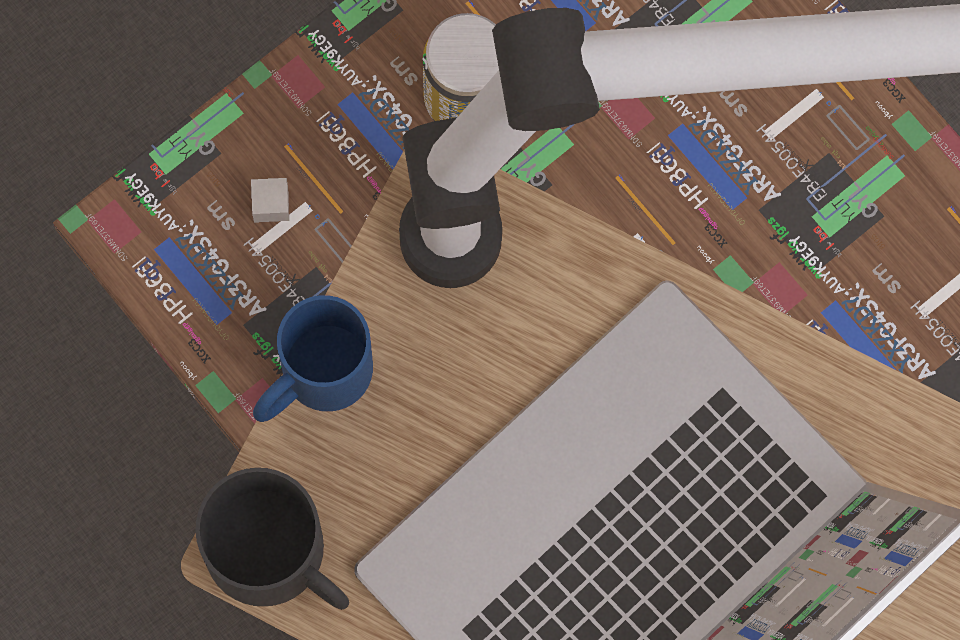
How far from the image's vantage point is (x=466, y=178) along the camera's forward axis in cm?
243.9

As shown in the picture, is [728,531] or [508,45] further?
[728,531]

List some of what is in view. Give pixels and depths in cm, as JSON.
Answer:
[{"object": "cube", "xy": [270, 200], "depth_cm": 267.5}, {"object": "mug", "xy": [320, 358], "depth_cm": 267.3}]

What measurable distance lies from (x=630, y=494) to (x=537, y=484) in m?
0.069

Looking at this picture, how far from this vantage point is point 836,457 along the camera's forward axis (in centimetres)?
265.3

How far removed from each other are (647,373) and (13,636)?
97.1 cm

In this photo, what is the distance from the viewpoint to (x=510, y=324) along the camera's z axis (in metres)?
2.683

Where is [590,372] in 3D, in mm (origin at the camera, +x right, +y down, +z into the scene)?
(82, 39, 2664)

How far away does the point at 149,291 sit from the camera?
268.7 centimetres

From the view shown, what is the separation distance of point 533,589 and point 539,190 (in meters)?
0.303

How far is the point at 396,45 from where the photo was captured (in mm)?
2728

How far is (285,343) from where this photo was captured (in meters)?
2.629

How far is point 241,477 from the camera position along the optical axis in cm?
258.1

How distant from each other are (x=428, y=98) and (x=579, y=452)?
28.4cm

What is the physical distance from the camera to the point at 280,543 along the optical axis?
2.644 m

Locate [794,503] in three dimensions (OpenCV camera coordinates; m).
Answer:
(0.230, 0.134, 2.644)

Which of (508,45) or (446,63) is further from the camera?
(446,63)
